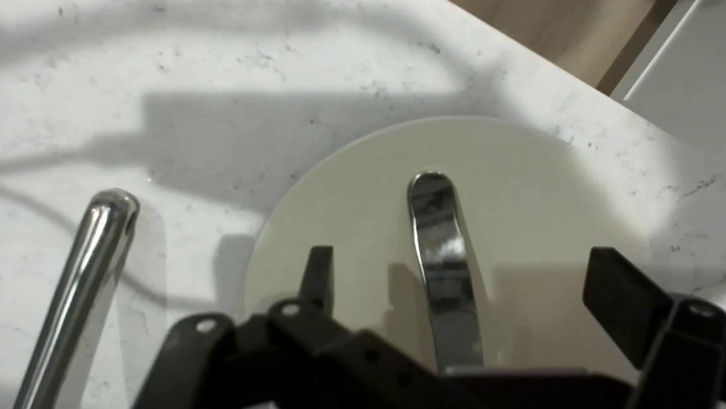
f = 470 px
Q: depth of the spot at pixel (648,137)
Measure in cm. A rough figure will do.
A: 21cm
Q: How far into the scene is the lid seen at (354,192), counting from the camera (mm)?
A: 210mm
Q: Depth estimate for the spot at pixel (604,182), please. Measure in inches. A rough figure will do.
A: 9in
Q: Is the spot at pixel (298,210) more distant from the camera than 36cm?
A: Nope
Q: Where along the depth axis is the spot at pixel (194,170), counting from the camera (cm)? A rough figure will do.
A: 22cm
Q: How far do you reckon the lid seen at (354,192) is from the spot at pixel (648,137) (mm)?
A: 136mm
